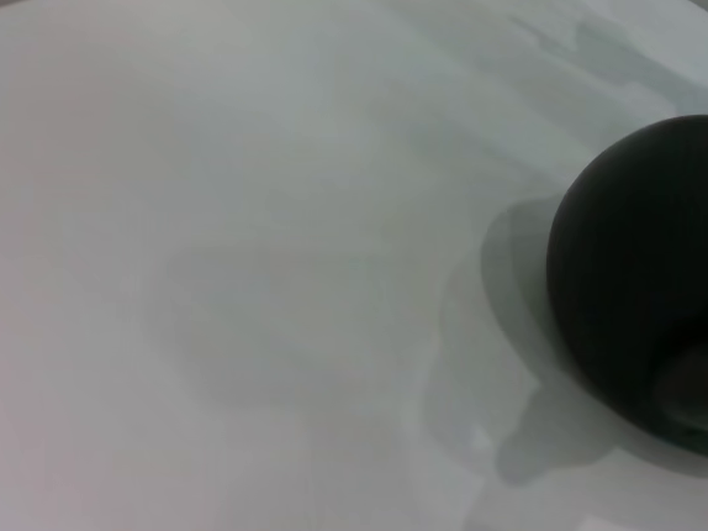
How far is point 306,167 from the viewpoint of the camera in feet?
1.018

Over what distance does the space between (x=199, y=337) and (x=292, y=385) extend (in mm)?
33

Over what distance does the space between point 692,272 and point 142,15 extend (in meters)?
0.260

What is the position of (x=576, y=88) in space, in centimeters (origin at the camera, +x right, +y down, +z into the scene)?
(12.5, -10.0, 42.9)

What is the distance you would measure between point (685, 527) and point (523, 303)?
9.5cm

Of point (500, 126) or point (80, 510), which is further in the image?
point (500, 126)

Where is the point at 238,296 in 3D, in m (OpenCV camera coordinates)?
(-0.039, 0.011, 0.254)

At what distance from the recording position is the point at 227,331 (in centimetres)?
24.3

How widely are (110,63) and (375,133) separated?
11.7cm

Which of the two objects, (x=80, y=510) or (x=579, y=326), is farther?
(x=579, y=326)

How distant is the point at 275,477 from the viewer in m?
0.214

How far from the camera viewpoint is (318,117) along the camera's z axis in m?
0.336

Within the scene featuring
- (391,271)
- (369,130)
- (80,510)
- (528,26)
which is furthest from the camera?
(528,26)

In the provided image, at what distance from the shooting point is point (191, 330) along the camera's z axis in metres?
0.239

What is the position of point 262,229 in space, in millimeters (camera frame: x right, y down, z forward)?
(-34, -14, 279)

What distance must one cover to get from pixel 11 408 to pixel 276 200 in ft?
0.412

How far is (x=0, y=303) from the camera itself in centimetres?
22.4

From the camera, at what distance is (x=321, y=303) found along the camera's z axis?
0.865ft

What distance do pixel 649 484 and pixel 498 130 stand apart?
0.186 m

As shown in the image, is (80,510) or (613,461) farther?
(613,461)

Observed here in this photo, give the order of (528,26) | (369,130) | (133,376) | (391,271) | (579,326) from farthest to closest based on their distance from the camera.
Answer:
(528,26)
(369,130)
(391,271)
(579,326)
(133,376)

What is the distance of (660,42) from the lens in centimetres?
50.8

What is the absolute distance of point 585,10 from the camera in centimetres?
50.6
